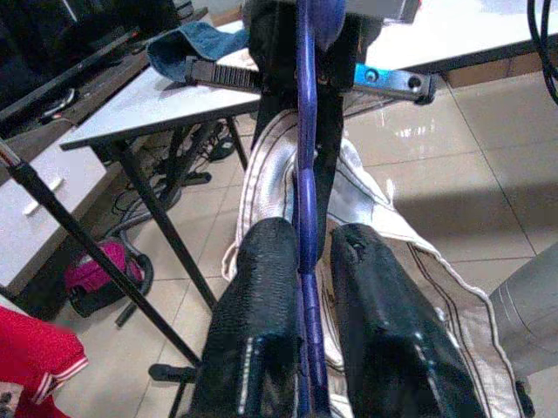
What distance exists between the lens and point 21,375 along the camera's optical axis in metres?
0.378

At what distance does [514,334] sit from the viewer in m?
0.376

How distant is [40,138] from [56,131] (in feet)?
0.209

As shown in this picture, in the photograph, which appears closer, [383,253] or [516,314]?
[383,253]

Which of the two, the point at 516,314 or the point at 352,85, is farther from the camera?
the point at 516,314

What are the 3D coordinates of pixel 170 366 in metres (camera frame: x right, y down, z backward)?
(-0.305, 0.429, -0.959)

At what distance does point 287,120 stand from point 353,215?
58 millimetres

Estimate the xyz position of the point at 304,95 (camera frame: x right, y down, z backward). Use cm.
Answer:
(0.7, -3.3, -10.2)

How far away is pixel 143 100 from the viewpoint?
0.707 m

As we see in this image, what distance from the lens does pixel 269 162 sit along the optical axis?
15.1 cm

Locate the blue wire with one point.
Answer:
(305,219)

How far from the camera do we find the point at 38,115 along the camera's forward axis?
119.2 cm

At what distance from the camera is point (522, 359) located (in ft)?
1.315

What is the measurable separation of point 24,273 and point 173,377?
50.1 cm

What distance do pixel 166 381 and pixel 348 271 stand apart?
1.054 m

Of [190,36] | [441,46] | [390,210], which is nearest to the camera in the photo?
[390,210]

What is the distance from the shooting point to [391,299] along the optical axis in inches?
2.53

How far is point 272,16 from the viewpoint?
148mm
